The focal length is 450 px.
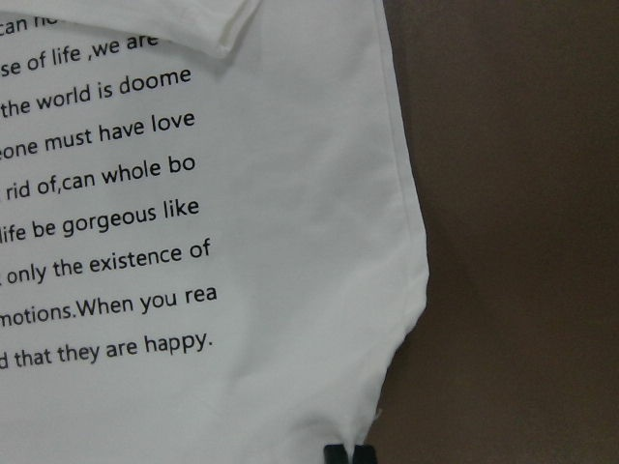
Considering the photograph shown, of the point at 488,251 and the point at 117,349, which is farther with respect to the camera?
the point at 117,349

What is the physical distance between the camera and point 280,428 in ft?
0.673

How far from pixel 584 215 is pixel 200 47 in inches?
7.91

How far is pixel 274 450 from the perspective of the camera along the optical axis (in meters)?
0.202

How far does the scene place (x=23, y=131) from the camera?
0.237 meters

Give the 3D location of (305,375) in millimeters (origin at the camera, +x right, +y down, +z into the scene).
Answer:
(-3, 70, 215)

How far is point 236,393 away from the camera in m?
0.223

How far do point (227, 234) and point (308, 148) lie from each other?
0.058 meters

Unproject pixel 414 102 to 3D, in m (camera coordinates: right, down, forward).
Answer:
(0.050, -0.062, 0.215)

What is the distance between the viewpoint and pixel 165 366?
227mm

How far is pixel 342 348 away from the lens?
0.699ft

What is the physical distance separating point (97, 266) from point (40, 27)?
131mm

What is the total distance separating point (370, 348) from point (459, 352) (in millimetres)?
44

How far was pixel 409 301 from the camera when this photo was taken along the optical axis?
0.685 feet

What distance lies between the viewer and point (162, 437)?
0.227 meters

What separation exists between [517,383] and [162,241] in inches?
7.28

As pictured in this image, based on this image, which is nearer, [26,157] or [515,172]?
[515,172]

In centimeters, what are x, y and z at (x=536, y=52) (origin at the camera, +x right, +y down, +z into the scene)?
(10.6, -8.3, 20.9)

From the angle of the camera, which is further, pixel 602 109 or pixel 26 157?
pixel 26 157

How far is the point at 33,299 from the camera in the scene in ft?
0.774

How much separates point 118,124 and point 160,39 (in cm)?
4.8
